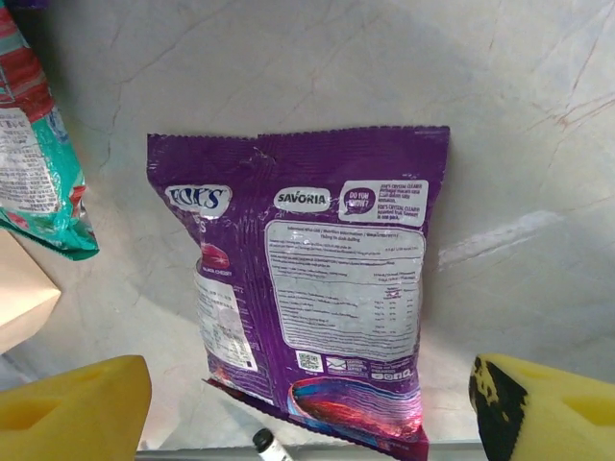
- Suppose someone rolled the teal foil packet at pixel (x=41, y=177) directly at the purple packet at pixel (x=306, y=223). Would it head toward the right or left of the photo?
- Right
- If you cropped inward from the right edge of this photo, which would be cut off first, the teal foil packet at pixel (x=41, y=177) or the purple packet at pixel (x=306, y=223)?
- The purple packet
